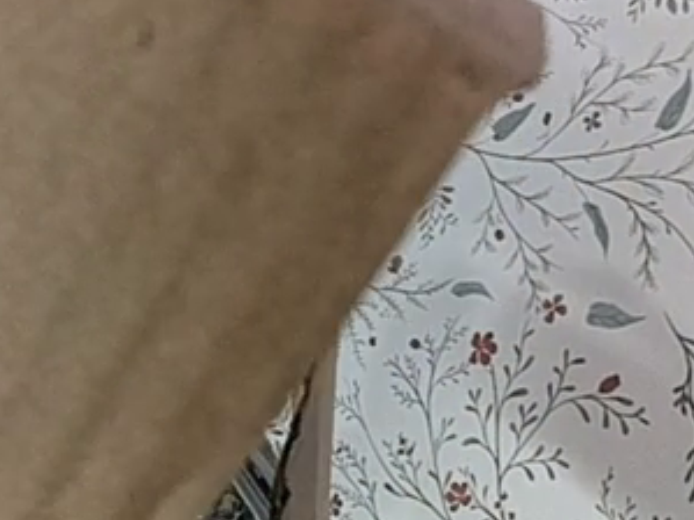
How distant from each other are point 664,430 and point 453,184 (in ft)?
0.697

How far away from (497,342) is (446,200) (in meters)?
0.107

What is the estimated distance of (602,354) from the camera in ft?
1.163

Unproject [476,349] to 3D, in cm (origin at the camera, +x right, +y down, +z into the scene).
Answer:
(6.9, 4.7, 41.3)

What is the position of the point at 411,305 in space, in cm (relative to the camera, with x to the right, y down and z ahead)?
(3.8, 2.6, 46.4)

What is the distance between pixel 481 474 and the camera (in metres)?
0.379

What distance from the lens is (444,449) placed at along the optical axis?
0.404m

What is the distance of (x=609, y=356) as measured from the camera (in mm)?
351

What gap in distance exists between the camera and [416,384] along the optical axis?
17.18 inches

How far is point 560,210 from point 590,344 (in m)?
0.078

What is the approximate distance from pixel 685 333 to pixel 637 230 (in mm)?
61

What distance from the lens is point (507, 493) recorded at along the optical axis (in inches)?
14.30

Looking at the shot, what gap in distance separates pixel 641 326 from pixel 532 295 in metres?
0.069

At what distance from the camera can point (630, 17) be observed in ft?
1.348

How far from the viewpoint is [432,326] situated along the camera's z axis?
1.456 ft

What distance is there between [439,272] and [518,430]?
117 mm

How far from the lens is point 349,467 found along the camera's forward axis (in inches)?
17.68

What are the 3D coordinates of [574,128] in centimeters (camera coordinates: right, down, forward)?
(12.5, -7.0, 41.7)
